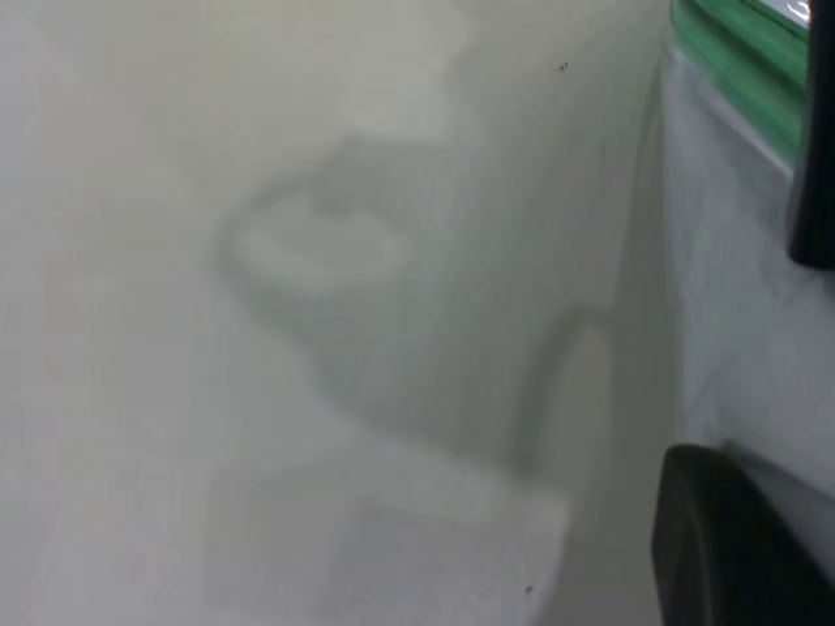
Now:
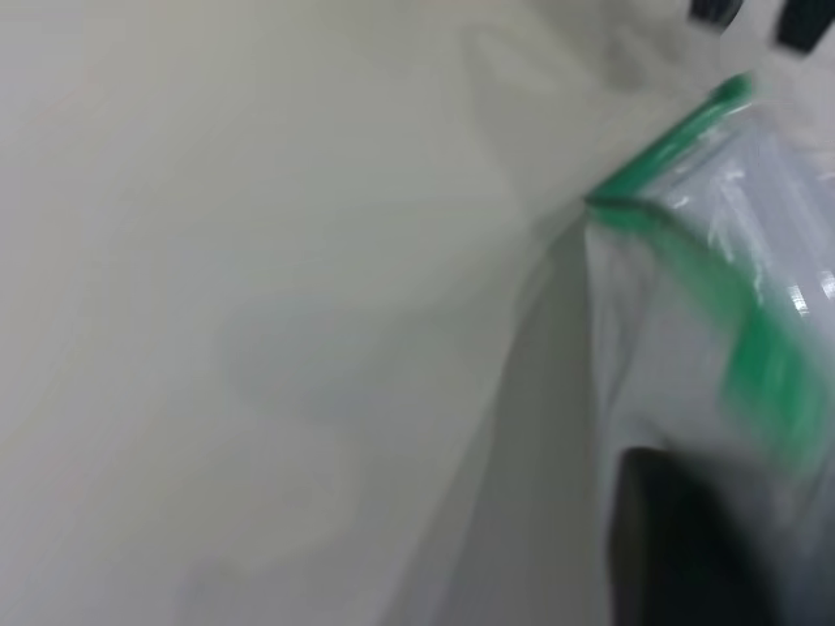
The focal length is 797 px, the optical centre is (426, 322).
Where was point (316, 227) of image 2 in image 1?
[75, 336]
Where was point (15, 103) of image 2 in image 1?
out of view
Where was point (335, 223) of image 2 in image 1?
[98, 320]
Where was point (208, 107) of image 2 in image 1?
out of view
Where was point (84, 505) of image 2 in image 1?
out of view
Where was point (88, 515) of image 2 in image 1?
out of view
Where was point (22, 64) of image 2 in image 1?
out of view
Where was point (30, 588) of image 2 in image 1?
out of view
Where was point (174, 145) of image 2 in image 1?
out of view
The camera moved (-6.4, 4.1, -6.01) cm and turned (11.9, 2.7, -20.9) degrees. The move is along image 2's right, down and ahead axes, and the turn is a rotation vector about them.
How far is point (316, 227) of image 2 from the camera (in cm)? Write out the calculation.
Same point in image 1: (75, 336)
Lens distortion: small
Corrected for the turn = (75, 336) rotated by (-11.9, -2.7, 20.9) degrees = (15, 364)
Parallax in x = 15 − 316 = -301 px
Pixels from centre = 15 − 426 = -411 px
Depth = (focal length × move right − pixels from centre × move ahead) / parallax = (797 × (-6.4) − (-411) × (-6.01)) / (-301) = (-5100.8 − 2470.11) / (-301) = -7570.91 / (-301) = 25.2 cm
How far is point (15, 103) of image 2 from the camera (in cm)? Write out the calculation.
Same point in image 1: out of view, so can't triangulate
Depth ≈ 25.5 cm
